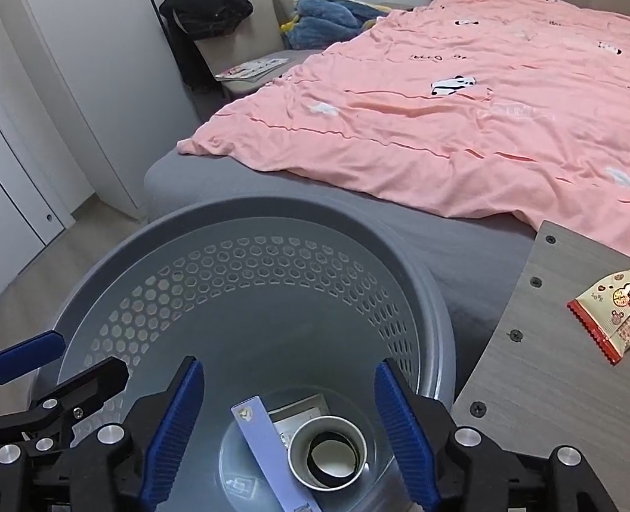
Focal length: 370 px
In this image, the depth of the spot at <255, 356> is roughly 36 cm.
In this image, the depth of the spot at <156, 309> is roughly 29 cm.
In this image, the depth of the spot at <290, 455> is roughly 30 cm.
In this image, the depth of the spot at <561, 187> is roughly 37 cm.
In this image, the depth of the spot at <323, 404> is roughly 39 cm.
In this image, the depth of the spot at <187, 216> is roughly 27 cm.
